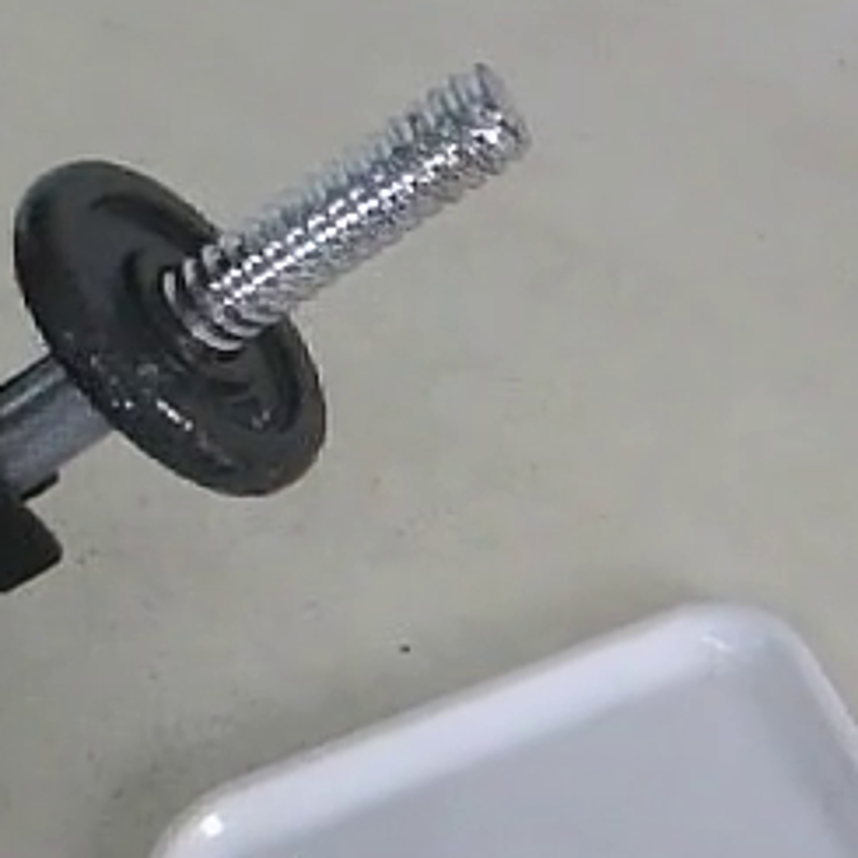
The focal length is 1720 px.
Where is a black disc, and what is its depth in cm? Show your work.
Pixel: (236, 421)
Edge pixels: (43, 176), (285, 485)
Size in pixels = sqrt((285 - 43)^2 + (485 - 176)^2) = 392 px
Physical size: about 8.0 cm
Distance = focal length * physical size / size in pixels = 1720 * 8.0 / 392 = 35.1 cm
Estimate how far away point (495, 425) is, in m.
0.577
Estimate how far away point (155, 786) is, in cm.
50.0
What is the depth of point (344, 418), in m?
0.584
